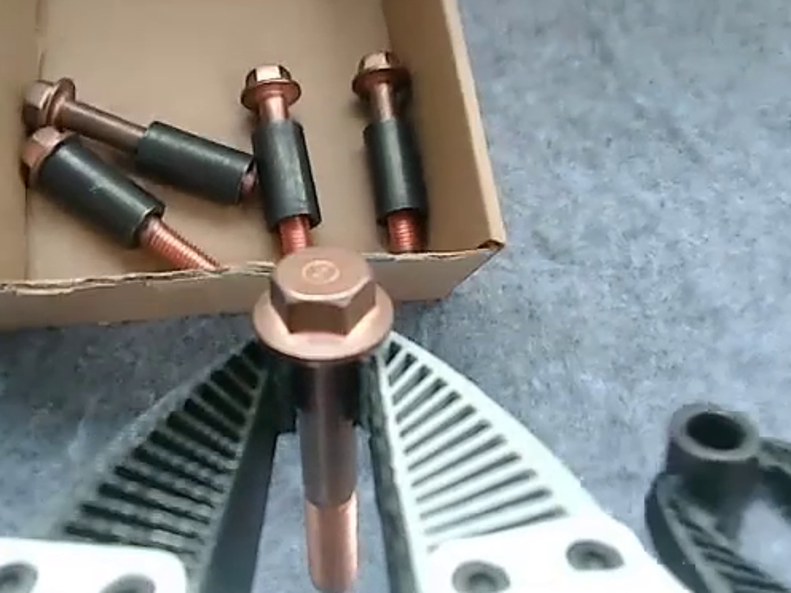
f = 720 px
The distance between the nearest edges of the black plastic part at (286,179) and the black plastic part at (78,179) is 30 millimetres.
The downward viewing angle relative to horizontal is 67 degrees.
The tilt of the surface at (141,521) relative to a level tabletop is 37 degrees.
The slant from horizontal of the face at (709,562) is 32 degrees.
